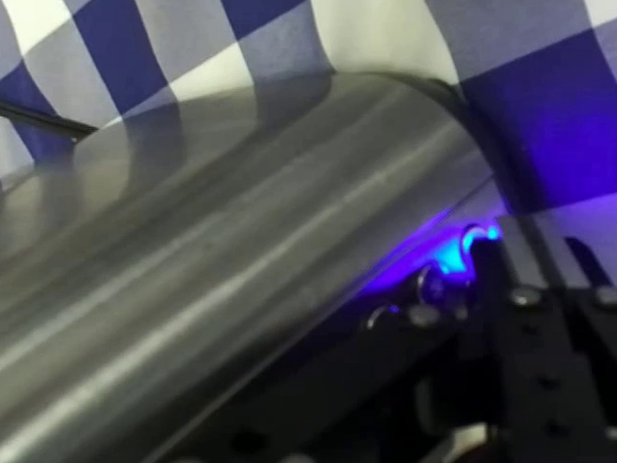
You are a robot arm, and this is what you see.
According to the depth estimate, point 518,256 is 14 centimeters from the camera.
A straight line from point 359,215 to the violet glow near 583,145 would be 7 centimeters long.
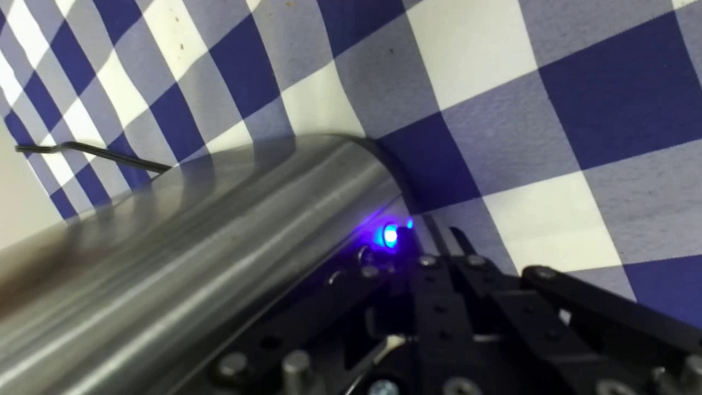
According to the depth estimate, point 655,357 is 10 centimeters from the camera.
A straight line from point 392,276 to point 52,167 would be 44 centimeters long.
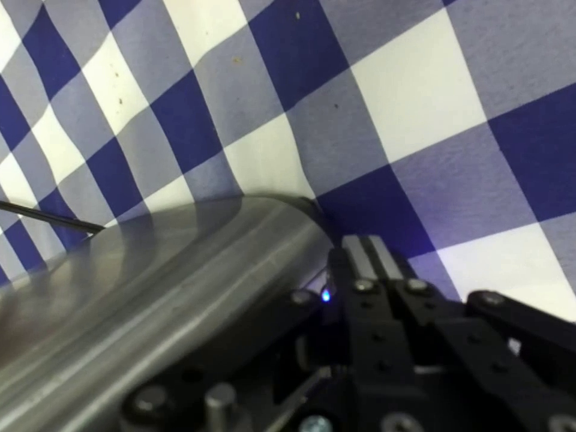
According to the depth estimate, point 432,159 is 19 centimeters from the camera.
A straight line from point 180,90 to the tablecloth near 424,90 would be 13 centimeters long.
